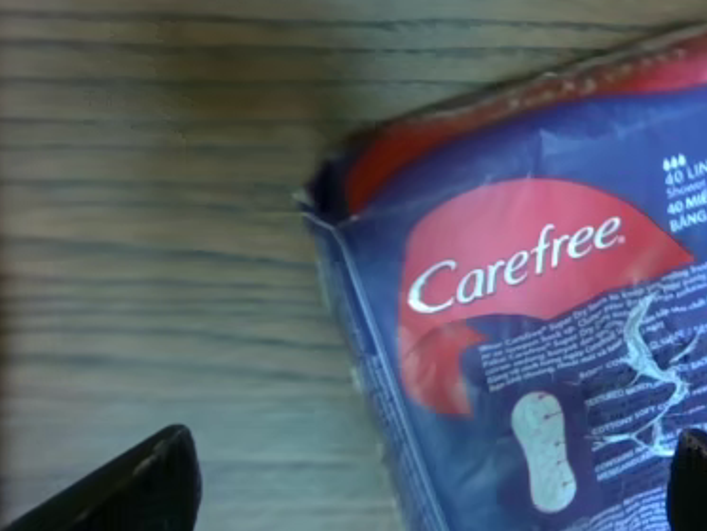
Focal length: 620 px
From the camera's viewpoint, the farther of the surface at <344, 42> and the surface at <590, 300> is the surface at <344, 42>.
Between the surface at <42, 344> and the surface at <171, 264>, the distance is 4 centimetres.
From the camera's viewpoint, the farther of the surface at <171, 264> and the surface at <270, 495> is the surface at <270, 495>.
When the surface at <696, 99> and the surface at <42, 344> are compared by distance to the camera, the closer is the surface at <696, 99>.
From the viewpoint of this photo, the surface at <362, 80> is 15 centimetres away.
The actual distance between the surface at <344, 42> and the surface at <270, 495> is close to 13 centimetres.
